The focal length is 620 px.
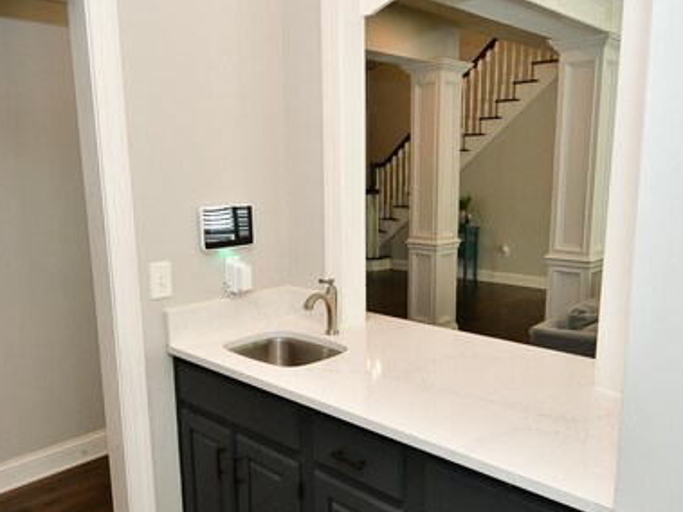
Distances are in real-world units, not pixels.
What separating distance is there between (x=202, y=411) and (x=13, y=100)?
1.85 meters

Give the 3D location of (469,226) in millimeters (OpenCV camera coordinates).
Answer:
(1730, -389, 8524)

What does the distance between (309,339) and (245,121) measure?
882mm

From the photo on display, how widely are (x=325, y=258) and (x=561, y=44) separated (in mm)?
3279

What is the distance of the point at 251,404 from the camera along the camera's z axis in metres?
2.00

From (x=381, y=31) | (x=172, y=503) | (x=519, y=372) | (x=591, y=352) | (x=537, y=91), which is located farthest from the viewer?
(x=537, y=91)

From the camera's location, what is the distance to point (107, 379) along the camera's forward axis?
2.24 meters

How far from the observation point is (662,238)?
0.99 meters

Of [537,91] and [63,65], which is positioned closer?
[63,65]

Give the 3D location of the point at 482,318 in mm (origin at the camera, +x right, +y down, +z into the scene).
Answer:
(1454, 652, 6459)

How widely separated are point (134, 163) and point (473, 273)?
6916mm

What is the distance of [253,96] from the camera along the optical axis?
248 cm

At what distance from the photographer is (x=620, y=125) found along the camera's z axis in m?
1.68

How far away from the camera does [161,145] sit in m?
2.23

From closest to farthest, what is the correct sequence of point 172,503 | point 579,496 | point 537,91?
point 579,496
point 172,503
point 537,91

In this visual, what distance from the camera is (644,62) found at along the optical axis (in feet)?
5.22

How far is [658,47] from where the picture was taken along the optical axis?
0.98 meters

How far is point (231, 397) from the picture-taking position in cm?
207

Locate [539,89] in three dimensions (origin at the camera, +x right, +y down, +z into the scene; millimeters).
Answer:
(2395, -2000, 7733)

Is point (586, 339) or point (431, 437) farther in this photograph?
point (586, 339)

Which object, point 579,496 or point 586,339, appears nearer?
point 579,496

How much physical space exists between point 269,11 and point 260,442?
1.63 metres

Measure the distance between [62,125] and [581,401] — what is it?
2.75 metres
